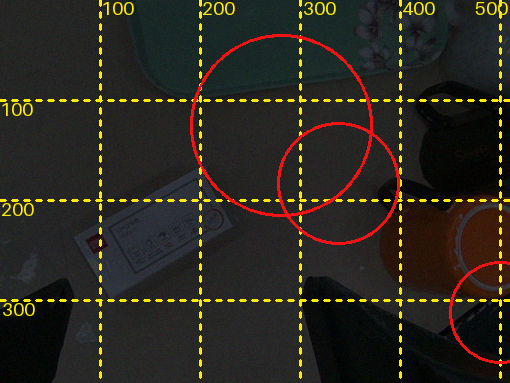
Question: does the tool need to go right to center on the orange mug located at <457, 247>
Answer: Yes

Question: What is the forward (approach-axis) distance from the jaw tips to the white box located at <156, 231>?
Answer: Approx. 121mm

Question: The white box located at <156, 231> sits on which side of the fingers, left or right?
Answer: Left

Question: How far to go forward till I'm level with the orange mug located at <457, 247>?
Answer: Approx. 108mm

